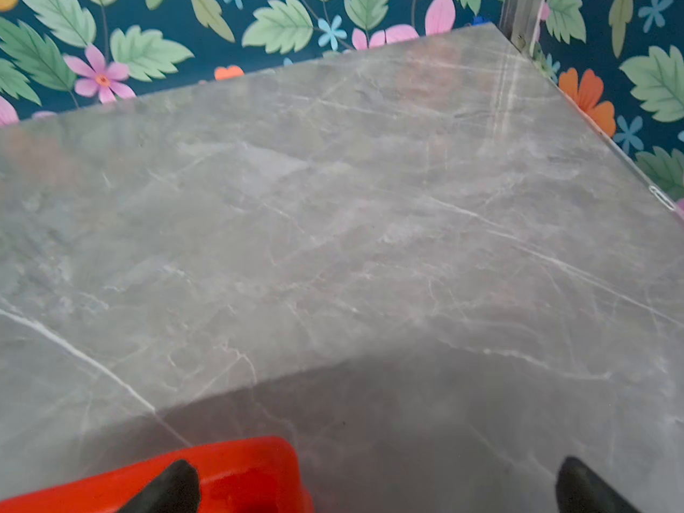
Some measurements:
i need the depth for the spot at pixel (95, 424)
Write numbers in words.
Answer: Nineteen centimetres
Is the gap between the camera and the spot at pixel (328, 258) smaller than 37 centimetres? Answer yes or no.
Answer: Yes
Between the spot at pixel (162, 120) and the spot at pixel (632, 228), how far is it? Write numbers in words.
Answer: Thirty-nine centimetres
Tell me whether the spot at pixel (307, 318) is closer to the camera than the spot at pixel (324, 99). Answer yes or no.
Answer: Yes
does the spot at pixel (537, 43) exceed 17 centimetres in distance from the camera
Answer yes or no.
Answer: Yes
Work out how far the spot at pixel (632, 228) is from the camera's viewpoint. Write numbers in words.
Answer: Twenty-one centimetres
